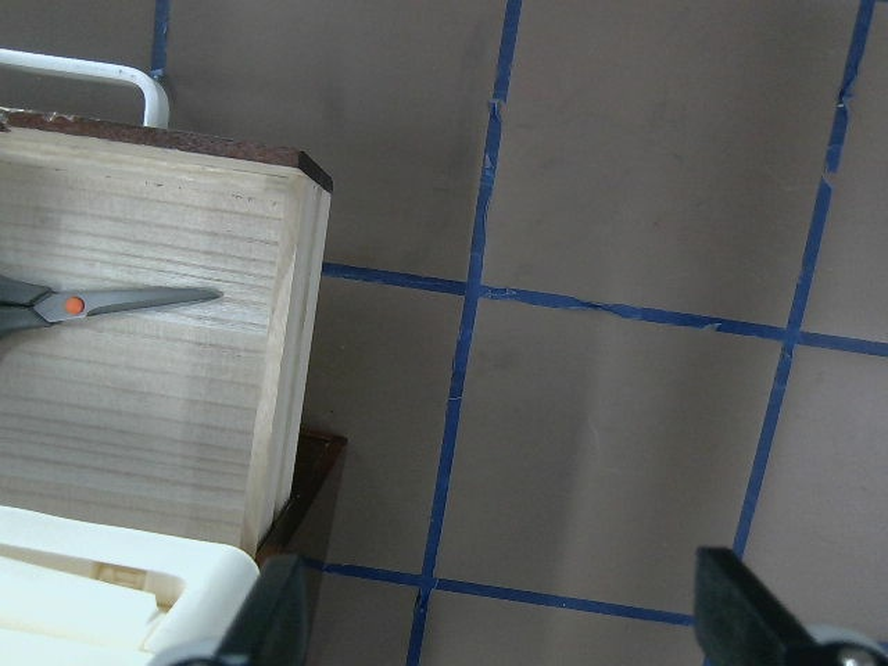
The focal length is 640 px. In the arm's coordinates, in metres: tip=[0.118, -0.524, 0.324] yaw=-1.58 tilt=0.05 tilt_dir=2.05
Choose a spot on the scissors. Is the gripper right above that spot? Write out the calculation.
Scissors: pixel (29, 305)
Going straight down, the gripper lands at: (482, 359)
Gap right in the image ~ -0.260 m
Gap up in the image ~ 0.056 m
Image right, in the arm's axes = (cos(yaw), sin(yaw)) = (cos(-1.58), sin(-1.58)) = (-0.009, -1.000)
Image up, in the arm's axes = (-sin(yaw), cos(yaw)) = (1.000, -0.009)
Move = gap right * image right + gap up * image up = -0.260 * (-0.009, -1.000) + 0.056 * (1.000, -0.009) = (0.058, 0.259) m
Target = tip + move = (0.118, -0.524) + (0.058, 0.259) = (0.176, -0.265) m
Distance to move = sqrt(0.058**2 + 0.259**2) = 0.265 m
Lined up (within 0.02 m)? 0.265 >= 0.02, so no
